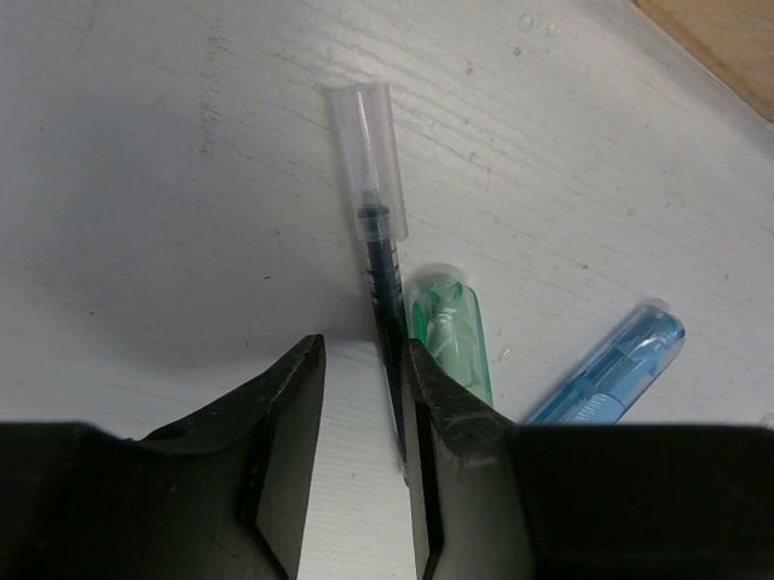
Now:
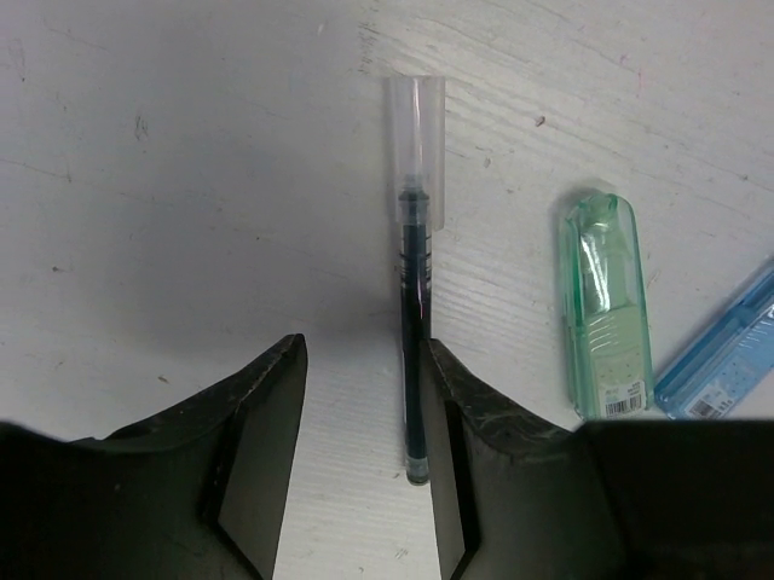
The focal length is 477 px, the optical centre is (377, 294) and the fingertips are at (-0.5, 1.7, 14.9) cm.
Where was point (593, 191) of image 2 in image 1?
[443, 277]
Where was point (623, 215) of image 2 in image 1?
[468, 303]
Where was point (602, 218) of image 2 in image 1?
[448, 306]
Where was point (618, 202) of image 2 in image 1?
[464, 291]
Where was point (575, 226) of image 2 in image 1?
[422, 310]
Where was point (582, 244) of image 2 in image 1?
[429, 329]
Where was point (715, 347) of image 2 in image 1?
[558, 415]
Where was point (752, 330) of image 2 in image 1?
[589, 401]
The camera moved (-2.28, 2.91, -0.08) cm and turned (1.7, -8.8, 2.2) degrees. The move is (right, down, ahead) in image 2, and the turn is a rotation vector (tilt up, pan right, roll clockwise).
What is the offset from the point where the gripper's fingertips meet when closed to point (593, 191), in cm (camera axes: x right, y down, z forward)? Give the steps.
In image 1: (443, 277)
Lens distortion: small
Without the rotation = (443, 277) rotated by (-1.7, 8.8, -2.2) degrees = (519, 287)
Shift in y = 287 - 191 = 96 px
Pixels from centre = 287 - 294 = -7 px
Depth = (focal length * move down - pixels from centre * move ahead) / shift = (477 * 2.91 - (-7) * (-0.08)) / 96 = (1388.07 - 0.56) / 96 = 1387.51 / 96 = 14.5 cm
Right of the camera = (x - centre x) * depth / focal length = (593 - 377) * 14.5 / 477 = 6.6 cm
Down from the camera = (y - centre y) * depth / focal length = (191 - 294) * 14.5 / 477 = -3.1 cm
From the fingertips = (right, down, depth) - fingertips = (6.6, -3.1, 14.5) - (-0.5, 1.7, 14.9) = (7.1, -4.8, -0.4) cm
If I closed now, would that point be between the fingertips? no
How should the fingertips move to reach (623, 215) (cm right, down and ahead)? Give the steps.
In image 1: (468, 303)
Lens distortion: small
Without the rotation = (468, 303) rotated by (-1.7, 8.8, -2.2) degrees = (548, 313)
Shift in y = 313 - 215 = 98 px
Pixels from centre = 313 - 294 = 19 px
Depth = (focal length * move down - pixels from centre * move ahead) / shift = (477 * 2.91 - 19 * (-0.08)) / 98 = (1388.07 - (-1.52)) / 98 = 1389.59 / 98 = 14.2 cm
Right of the camera = (x - centre x) * depth / focal length = (623 - 377) * 14.2 / 477 = 7.3 cm
Down from the camera = (y - centre y) * depth / focal length = (215 - 294) * 14.2 / 477 = -2.4 cm
From the fingertips = (right, down, depth) - fingertips = (7.3, -2.4, 14.2) - (-0.5, 1.7, 14.9) = (7.8, -4.1, -0.7) cm
If I closed now, would that point be between the fingertips? no
